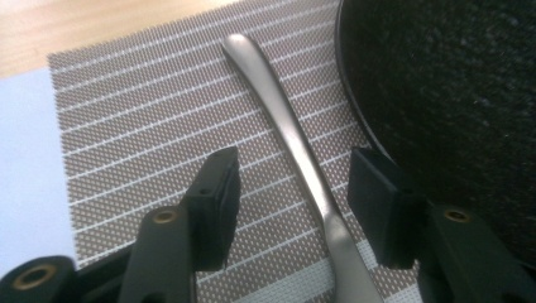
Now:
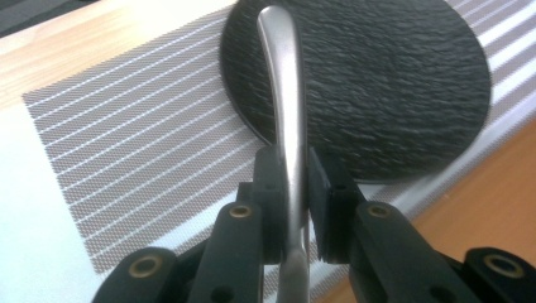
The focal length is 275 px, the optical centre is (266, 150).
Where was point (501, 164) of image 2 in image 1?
out of view
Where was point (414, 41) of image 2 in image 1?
out of view
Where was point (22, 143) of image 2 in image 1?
[37, 123]
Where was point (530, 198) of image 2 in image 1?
out of view
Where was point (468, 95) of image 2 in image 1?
out of view
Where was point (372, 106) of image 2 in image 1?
out of view
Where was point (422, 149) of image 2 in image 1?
out of view
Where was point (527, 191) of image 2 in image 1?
out of view
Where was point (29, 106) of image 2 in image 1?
[58, 74]
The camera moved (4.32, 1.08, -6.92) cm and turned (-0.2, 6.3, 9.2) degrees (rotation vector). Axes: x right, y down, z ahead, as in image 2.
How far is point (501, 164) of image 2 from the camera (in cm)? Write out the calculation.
In image 1: out of view, so can't triangulate
Depth by eye ≈ 20.3 cm
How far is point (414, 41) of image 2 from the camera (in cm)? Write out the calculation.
In image 1: out of view, so can't triangulate
Depth by eye ≈ 23.2 cm
